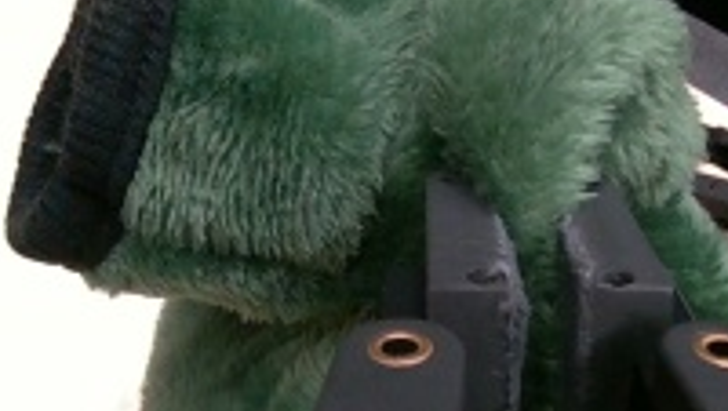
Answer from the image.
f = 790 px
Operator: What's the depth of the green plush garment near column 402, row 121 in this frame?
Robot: 108 millimeters
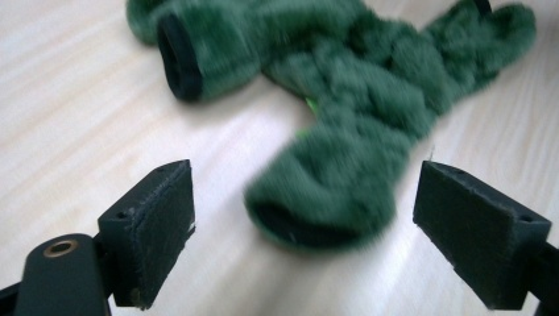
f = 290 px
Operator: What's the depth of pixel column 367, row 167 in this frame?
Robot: 136 millimeters
